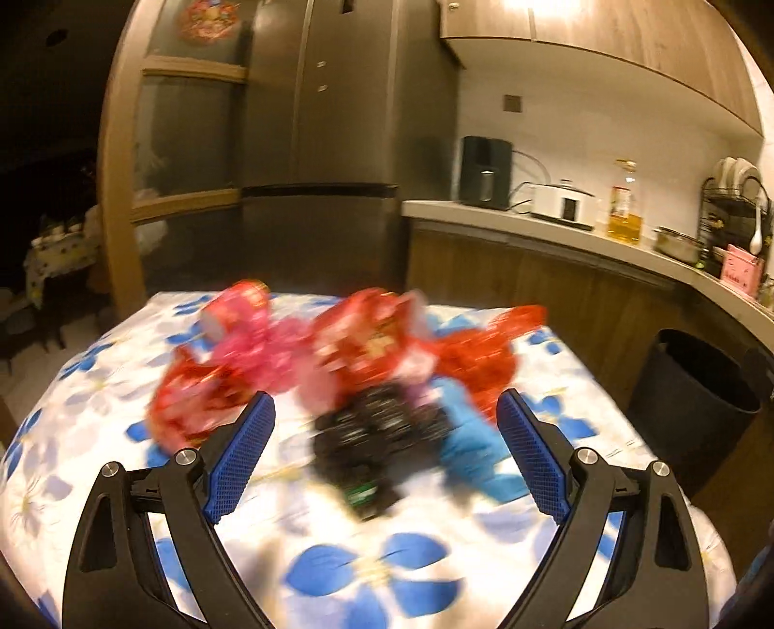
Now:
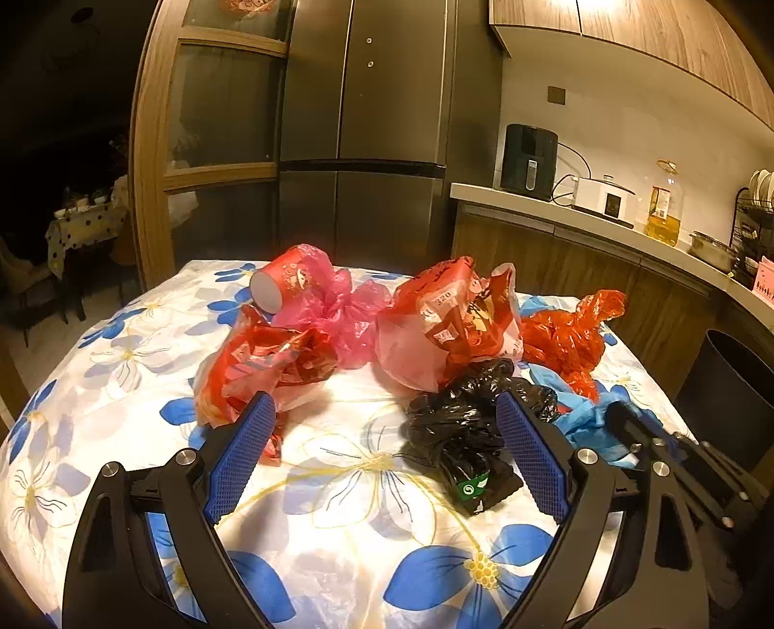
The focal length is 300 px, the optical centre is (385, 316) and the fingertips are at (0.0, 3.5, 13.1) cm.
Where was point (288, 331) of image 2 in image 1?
[209, 366]
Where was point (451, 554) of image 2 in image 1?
[341, 553]
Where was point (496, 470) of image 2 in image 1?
[377, 481]
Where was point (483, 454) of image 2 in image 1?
[370, 467]
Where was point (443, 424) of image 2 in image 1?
[332, 441]
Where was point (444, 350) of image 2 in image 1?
[339, 376]
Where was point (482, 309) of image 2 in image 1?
[386, 336]
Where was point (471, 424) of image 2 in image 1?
[356, 441]
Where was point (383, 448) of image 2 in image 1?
[294, 460]
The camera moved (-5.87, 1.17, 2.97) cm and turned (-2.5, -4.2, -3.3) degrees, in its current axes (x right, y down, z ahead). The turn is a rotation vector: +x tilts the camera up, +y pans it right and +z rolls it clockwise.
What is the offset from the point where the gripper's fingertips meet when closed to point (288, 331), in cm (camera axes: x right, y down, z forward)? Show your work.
Match in image 1: (209, 366)
Lens distortion: too large to triangulate
Depth by eye ≈ 17.2 cm
Right of the camera ≈ -5.8 cm
Down from the camera ≈ 0.9 cm
From the fingertips = (right, down, depth) − fingertips = (-5.8, 0.9, 17.2) − (0.0, 3.5, 13.1) = (-5.8, -2.6, 4.1) cm
Between the fingers? no
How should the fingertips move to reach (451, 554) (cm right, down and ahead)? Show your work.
Match in image 1: (341, 553)
Lens distortion: too large to triangulate
Depth by eye ≈ 11.7 cm
Right of the camera ≈ 3.5 cm
Down from the camera ≈ 12.5 cm
From the fingertips = (right, down, depth) − fingertips = (3.5, 12.5, 11.7) − (0.0, 3.5, 13.1) = (3.5, 9.0, -1.4) cm
Between the fingers? no
